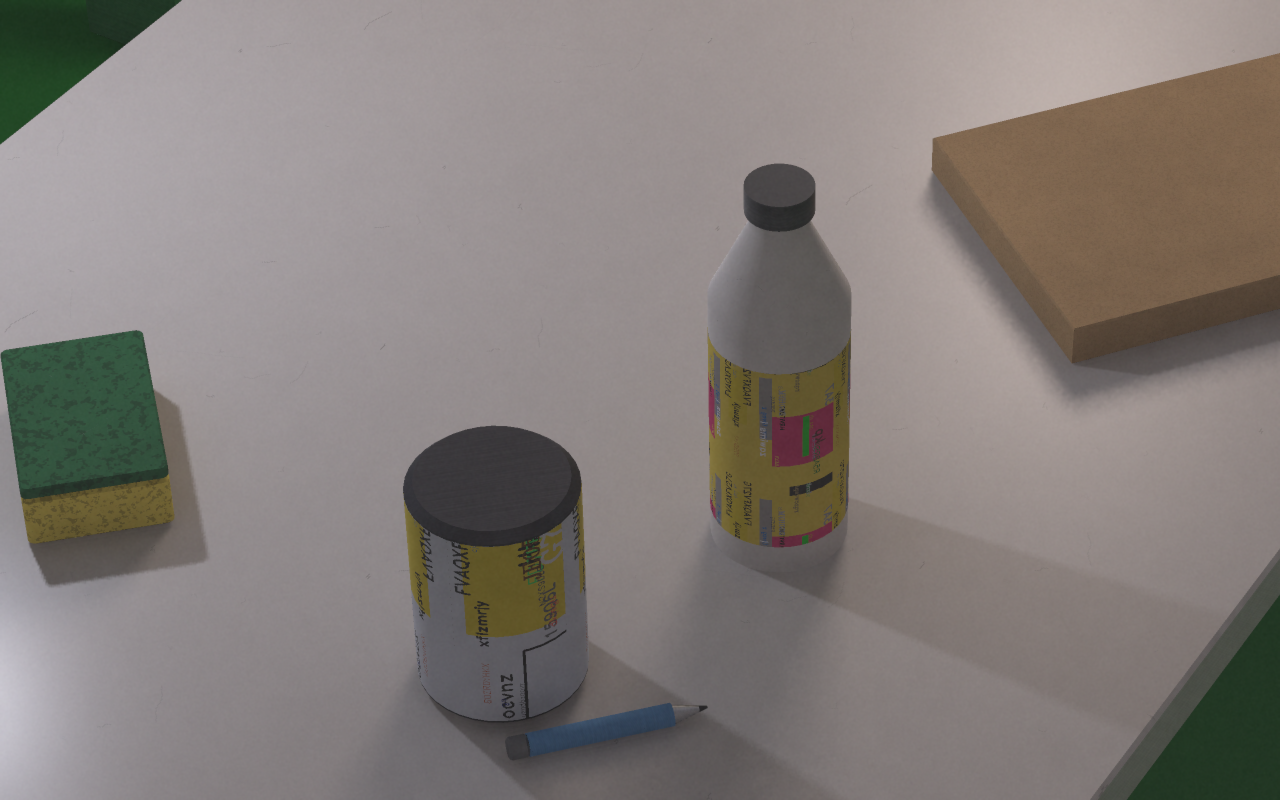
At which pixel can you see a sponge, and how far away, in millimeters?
(86,437), 1757 millimeters

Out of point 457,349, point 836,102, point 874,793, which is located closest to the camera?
point 874,793

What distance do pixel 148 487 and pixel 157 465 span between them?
0.011 metres

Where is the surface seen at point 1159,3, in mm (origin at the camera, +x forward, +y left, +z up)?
(2058, -274, 209)

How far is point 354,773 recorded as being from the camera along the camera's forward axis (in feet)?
5.381

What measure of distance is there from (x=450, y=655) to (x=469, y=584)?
0.046 meters

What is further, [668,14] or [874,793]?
[668,14]

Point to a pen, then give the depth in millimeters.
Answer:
(598, 730), 1644 millimeters

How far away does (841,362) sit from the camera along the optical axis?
166.9 centimetres

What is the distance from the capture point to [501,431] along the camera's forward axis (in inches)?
64.46

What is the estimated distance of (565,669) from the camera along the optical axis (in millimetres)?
1653

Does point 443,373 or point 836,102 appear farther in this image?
point 836,102

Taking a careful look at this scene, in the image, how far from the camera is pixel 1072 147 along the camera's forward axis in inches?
75.90

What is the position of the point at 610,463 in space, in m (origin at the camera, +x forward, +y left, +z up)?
(1.787, 0.014, -0.029)

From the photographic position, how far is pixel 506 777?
5.368ft

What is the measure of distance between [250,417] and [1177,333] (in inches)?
17.25

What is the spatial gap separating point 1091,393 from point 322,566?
0.368m

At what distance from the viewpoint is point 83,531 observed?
69.00 inches

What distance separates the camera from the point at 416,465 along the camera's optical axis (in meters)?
1.622
